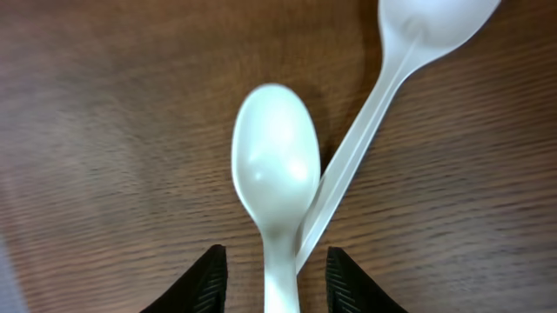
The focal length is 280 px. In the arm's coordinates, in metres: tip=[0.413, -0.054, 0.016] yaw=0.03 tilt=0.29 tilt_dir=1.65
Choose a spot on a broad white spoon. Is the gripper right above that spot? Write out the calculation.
Broad white spoon: at (275, 147)
Going straight down, the gripper lands at: (276, 240)
Error right in the picture ≈ 0.000 m
Error up in the picture ≈ 0.036 m
Picture right, in the arm's axes = (cos(yaw), sin(yaw)) = (cos(0.03), sin(0.03)) = (1.000, 0.030)
Picture up, in the arm's axes = (-sin(yaw), cos(yaw)) = (-0.030, 1.000)
Move = error right × picture right + error up × picture up = 0.000 × (1.000, 0.030) + 0.036 × (-0.030, 1.000) = (-0.001, 0.036) m
New position = tip + move = (0.413, -0.054) + (-0.001, 0.036) = (0.412, -0.018) m
Length of the move = √((-0.001)² + 0.036²) = 0.036 m
Lined up (within 0.02 m)? 0.036 ≥ 0.02, so no
